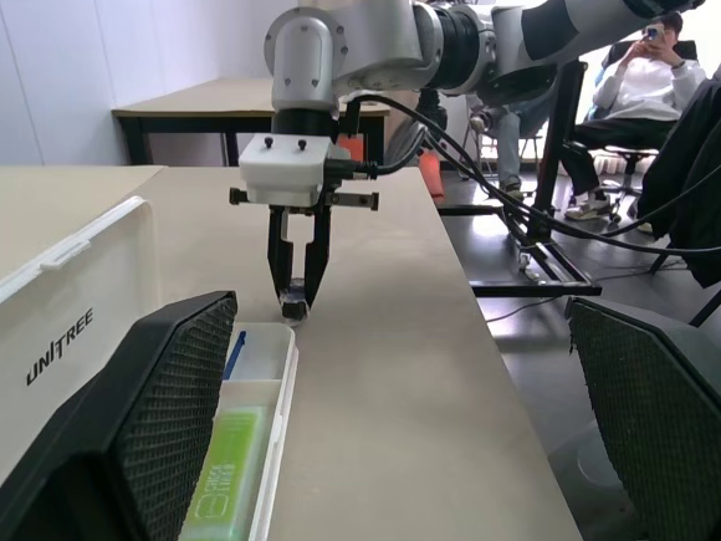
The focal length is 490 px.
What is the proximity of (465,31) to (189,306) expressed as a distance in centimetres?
36.2

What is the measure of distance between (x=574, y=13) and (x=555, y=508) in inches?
13.12

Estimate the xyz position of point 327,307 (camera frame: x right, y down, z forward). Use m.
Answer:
(-0.027, 0.031, 0.404)

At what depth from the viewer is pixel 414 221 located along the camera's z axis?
1.974ft

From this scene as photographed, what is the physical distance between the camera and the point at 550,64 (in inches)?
15.50

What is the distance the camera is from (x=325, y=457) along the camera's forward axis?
261 mm

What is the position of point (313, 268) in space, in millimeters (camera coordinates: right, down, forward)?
(-34, -2, 360)

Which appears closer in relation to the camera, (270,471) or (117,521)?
(117,521)

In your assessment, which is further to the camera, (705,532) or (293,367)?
(293,367)

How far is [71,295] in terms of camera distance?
0.222 m

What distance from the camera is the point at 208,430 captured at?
87 mm

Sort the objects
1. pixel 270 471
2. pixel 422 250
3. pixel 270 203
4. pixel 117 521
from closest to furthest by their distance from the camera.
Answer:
pixel 117 521
pixel 270 471
pixel 270 203
pixel 422 250

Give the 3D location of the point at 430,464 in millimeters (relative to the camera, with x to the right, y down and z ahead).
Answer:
(37, 103, 256)

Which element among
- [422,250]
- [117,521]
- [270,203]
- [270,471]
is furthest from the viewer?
[422,250]

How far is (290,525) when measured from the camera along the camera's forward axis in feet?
0.734

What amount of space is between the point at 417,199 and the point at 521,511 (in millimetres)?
511

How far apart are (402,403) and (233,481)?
111mm

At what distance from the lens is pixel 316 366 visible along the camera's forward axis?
33.3 centimetres

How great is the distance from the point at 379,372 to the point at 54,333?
190 millimetres

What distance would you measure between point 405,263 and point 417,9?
8.92 inches

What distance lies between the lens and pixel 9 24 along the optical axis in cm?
94.1

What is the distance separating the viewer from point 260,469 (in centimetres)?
24.5

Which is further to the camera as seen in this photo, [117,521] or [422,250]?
[422,250]
